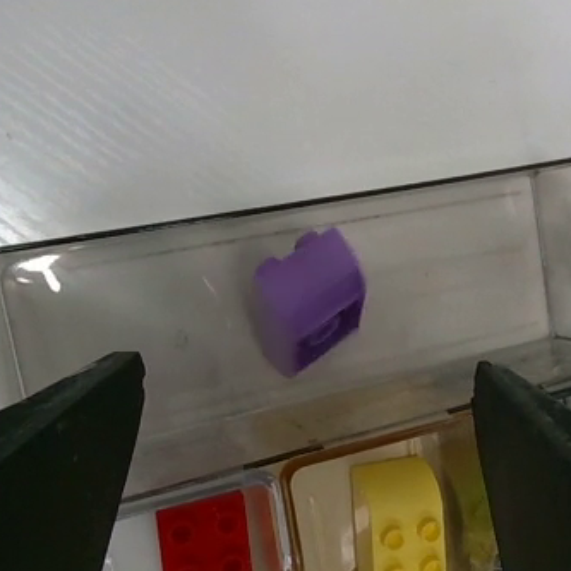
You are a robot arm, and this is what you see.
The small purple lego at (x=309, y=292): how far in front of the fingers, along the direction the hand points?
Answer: about 0.050 metres
